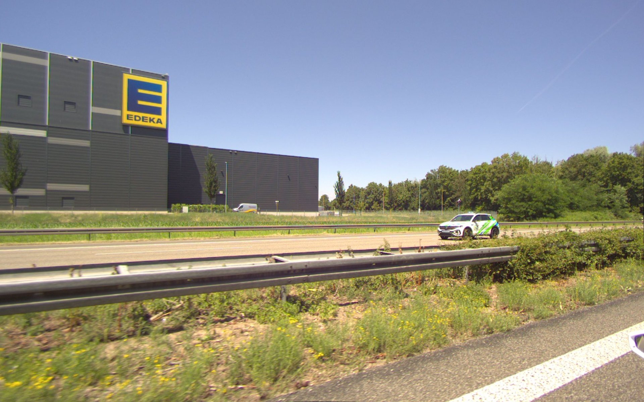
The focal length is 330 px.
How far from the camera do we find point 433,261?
5745mm

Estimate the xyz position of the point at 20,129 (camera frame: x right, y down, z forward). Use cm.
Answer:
(-5313, -1252, 5775)

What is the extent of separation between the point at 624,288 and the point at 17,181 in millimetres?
60112

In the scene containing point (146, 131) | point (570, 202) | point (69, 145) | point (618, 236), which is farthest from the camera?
point (570, 202)

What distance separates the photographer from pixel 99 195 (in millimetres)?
63467

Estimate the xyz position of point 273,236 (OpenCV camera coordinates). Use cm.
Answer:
(-317, 197, 2035)

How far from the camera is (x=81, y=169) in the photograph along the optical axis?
62.1 meters

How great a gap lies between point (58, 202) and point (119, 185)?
10097mm

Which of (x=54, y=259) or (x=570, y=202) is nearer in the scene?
(x=54, y=259)

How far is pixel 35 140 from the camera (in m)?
58.8

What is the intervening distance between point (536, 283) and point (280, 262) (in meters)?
5.60

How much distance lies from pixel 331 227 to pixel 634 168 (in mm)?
88412

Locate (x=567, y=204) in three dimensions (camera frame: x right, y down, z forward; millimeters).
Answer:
(54394, 338, 73919)

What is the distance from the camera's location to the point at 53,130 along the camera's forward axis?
60.0 metres

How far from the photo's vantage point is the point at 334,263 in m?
4.70

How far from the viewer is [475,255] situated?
20.9 feet

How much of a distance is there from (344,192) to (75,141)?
52350mm

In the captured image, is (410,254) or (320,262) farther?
(410,254)

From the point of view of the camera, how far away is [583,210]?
6784 cm

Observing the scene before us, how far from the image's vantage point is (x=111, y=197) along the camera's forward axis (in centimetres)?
6442

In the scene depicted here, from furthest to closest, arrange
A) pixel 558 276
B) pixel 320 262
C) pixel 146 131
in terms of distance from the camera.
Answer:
pixel 146 131 > pixel 558 276 > pixel 320 262

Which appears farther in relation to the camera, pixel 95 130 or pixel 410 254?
pixel 95 130

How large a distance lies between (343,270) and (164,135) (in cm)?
7425
